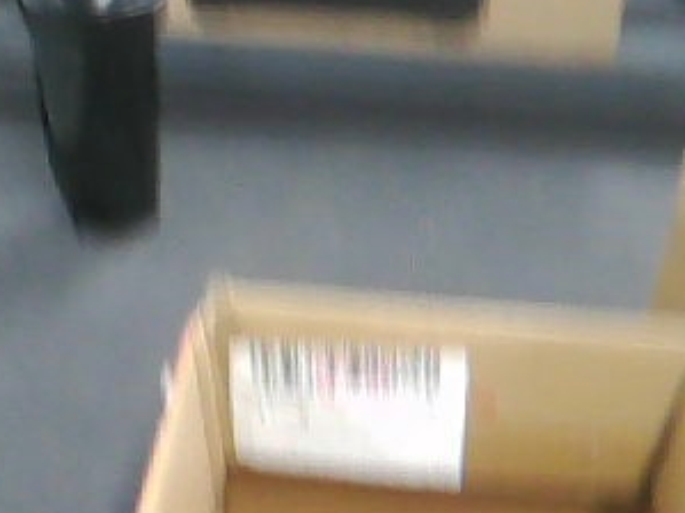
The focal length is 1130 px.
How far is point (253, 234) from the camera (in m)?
0.796
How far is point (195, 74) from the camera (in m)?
0.946
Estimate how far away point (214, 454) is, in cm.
47.2
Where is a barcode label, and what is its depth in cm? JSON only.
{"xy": [347, 411], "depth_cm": 47.2}
